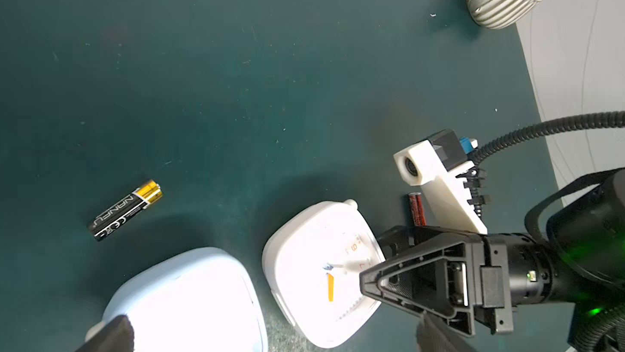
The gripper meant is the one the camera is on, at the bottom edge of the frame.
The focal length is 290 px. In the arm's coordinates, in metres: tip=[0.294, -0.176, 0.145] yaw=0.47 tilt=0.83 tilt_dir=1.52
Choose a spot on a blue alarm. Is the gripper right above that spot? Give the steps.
Blue alarm: at (187, 338)
Going straight down, the gripper lands at: (202, 294)
Error right in the picture ≈ -0.008 m
Error up in the picture ≈ -0.022 m
Picture right, in the arm's axes = (cos(yaw), sin(yaw)) = (cos(0.47), sin(0.47)) = (0.892, 0.453)
Picture up, in the arm's axes = (-sin(yaw), cos(yaw)) = (-0.453, 0.892)
Move = error right × picture right + error up × picture up = -0.008 × (0.892, 0.453) + (-0.022) × (-0.453, 0.892) = (0.003, -0.023) m
Goal = tip + move = (0.294, -0.176) + (0.003, -0.023) = (0.297, -0.199) m
Length of the move = √(0.003² + (-0.023)²) = 0.023 m
Lined up (within 0.02 m)? 0.023 ≥ 0.02, so no
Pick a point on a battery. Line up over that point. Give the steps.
Battery: at (125, 212)
Going straight down, the gripper lands at: (202, 294)
Error right in the picture ≈ -0.046 m
Error up in the picture ≈ 0.048 m
Picture right, in the arm's axes = (cos(yaw), sin(yaw)) = (cos(0.47), sin(0.47)) = (0.892, 0.453)
Picture up, in the arm's axes = (-sin(yaw), cos(yaw)) = (-0.453, 0.892)
Move = error right × picture right + error up × picture up = -0.046 × (0.892, 0.453) + 0.048 × (-0.453, 0.892) = (-0.063, 0.022) m
Goal = tip + move = (0.294, -0.176) + (-0.063, 0.022) = (0.231, -0.154) m
Length of the move = √((-0.063)² + 0.022²) = 0.067 m
Lined up before the move (within 0.02 m)? 0.067 ≥ 0.02, so no
